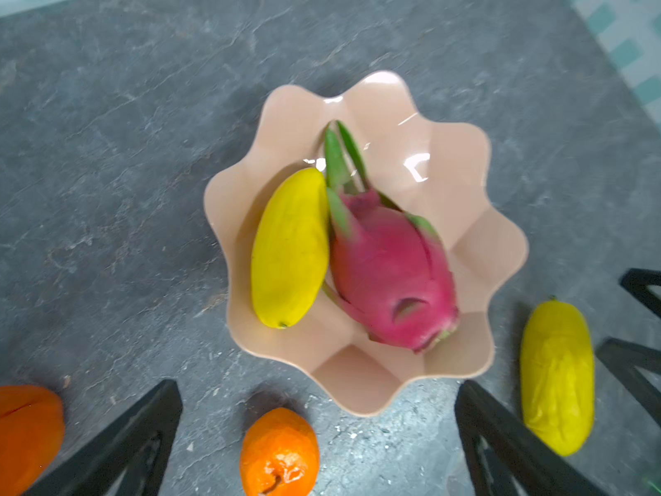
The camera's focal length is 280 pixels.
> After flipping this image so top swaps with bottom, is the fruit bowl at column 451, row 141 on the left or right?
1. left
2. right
2
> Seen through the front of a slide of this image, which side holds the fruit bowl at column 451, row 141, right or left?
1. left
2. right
2
